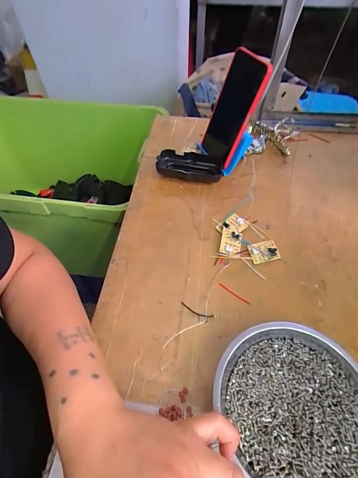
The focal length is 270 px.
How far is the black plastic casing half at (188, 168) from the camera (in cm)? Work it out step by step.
Edges: (155, 162), (221, 170)
Physical size ≈ 11.3 cm
Size in pixels = √((221 - 155)² + (170 - 162)²) = 66 px
Distance = focal length · physical size / size in pixels = 270 · 11.3 / 66 = 46.2 cm
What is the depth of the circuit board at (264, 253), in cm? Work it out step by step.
Edges: (250, 255), (277, 249)
Physical size ≈ 3.9 cm
Size in pixels = √((277 - 250)² + (255 - 249)²) = 28 px
Distance = focal length · physical size / size in pixels = 270 · 3.9 / 28 = 37.6 cm
